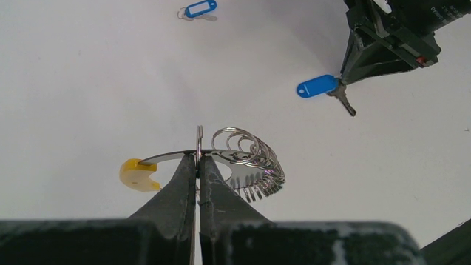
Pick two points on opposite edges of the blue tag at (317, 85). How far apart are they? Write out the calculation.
Actual size ~ 5.0 cm
Edges: (296, 93), (336, 79)
Apparent size = sqrt((336 - 296)**2 + (93 - 79)**2) = 42 px
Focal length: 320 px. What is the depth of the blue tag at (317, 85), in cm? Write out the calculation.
Depth = focal length * actual size / apparent size = 320 * 5.0 / 42 = 38.1 cm
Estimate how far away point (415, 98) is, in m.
0.362
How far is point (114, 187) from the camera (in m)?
0.397
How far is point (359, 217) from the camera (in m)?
0.330
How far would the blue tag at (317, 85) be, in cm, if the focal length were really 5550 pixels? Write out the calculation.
Depth = focal length * actual size / apparent size = 5550 * 5.0 / 42 = 660.7 cm
